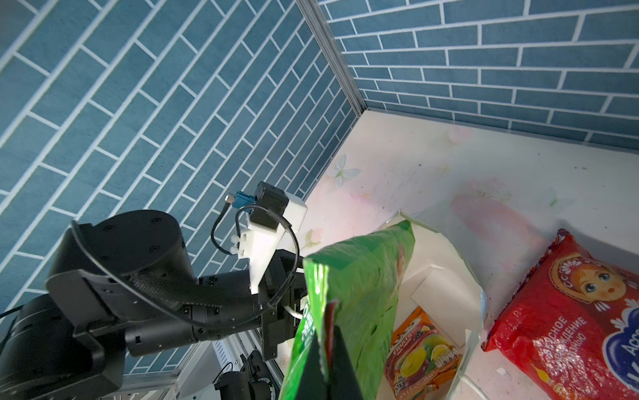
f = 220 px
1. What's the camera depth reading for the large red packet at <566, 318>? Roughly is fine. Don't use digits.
Eleven inches
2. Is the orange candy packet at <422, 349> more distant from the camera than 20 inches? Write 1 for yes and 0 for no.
0
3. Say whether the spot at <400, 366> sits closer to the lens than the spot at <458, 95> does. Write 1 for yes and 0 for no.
1
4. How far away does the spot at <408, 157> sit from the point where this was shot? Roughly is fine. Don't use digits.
Twenty-four inches
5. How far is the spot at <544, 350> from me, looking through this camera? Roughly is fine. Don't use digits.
Eleven inches
